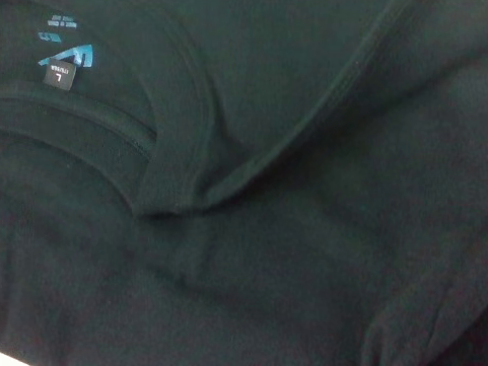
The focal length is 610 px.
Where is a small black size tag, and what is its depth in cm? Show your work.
Pixel: (61, 72)
Edges: (56, 87), (63, 61)
Span in pixels = sqrt((63 - 56)**2 + (87 - 61)**2) = 27 px
Real span ~ 1.4 cm
Depth = focal length * real span / span in pixels = 610 * 1.4 / 27 = 31.6 cm
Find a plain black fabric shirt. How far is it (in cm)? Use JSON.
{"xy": [291, 168], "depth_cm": 24.6}
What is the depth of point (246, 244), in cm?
24.2
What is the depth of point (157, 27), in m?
0.303
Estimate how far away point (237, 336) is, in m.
0.230
